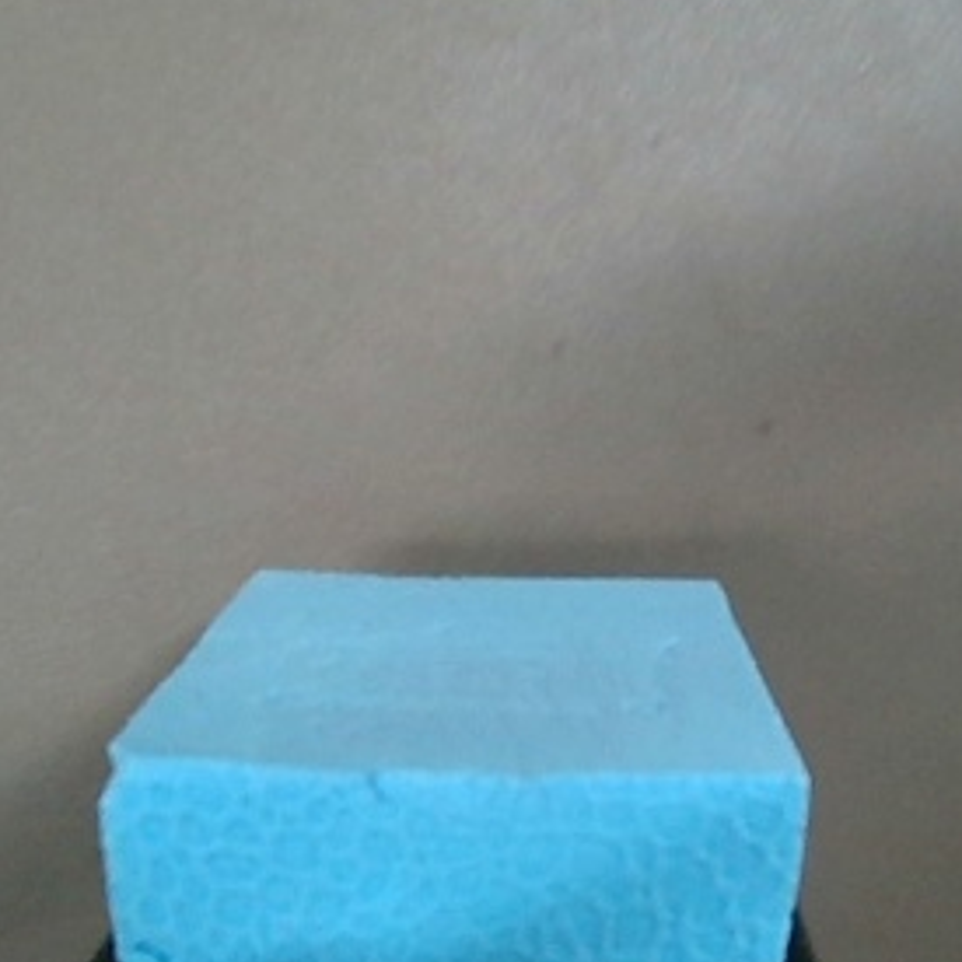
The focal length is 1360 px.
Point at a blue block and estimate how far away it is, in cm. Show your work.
Pixel: (456, 837)
Edge pixels: (113, 934), (785, 934)
Span in pixels = 785 - 113 = 672 px
Physical span ≈ 5.9 cm
Distance = focal length · physical span / span in pixels = 1360 · 5.9 / 672 = 11.9 cm
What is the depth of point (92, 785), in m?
0.18
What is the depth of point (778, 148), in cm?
20.1
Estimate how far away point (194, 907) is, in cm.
11.7
